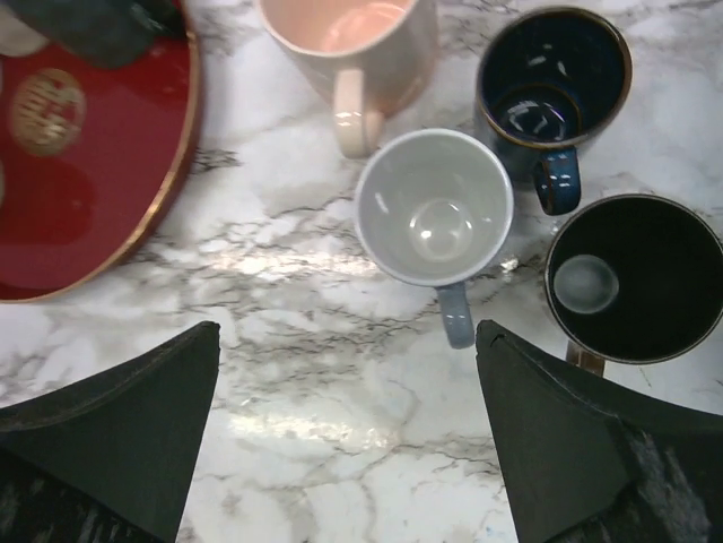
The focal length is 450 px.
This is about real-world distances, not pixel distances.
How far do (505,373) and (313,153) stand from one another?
0.732 ft

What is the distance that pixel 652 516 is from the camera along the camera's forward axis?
2.45 inches

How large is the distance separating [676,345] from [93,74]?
0.415m

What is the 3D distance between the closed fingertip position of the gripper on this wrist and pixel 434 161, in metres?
0.106

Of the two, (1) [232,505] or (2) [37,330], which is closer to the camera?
(1) [232,505]

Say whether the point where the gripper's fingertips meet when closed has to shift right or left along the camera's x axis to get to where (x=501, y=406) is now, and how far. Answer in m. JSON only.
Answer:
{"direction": "right", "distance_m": 0.044}

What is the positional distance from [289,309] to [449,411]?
0.398 ft

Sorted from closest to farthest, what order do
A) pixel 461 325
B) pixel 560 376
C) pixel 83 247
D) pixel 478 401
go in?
1. pixel 560 376
2. pixel 461 325
3. pixel 478 401
4. pixel 83 247

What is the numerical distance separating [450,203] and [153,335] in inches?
9.04

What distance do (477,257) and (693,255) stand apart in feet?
0.282

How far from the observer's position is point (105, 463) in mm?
82

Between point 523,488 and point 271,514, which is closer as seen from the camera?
point 523,488

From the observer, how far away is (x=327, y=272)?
0.293 metres

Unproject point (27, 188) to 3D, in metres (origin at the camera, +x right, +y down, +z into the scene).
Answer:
(-0.269, -0.068, 0.350)

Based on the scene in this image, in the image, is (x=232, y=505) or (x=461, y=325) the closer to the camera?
(x=461, y=325)

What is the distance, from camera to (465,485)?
0.267 m

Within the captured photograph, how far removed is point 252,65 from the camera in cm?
31.3

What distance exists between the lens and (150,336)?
0.322 metres

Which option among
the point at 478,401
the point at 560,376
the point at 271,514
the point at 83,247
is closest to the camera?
the point at 560,376

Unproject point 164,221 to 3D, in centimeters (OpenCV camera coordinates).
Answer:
(-14.7, -3.9, 32.3)

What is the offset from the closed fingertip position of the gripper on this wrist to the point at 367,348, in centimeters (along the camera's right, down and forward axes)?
(0.8, 2.8, 13.5)

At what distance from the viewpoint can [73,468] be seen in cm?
7.3

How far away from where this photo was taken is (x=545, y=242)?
0.863ft

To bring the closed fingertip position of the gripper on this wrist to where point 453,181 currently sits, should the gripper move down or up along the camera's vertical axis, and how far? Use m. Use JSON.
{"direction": "up", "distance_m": 0.068}

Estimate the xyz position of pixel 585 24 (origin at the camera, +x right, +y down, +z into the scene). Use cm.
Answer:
(9.7, -10.9, 19.2)

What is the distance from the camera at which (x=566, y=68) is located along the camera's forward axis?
0.726ft

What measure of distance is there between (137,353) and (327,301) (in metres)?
0.151
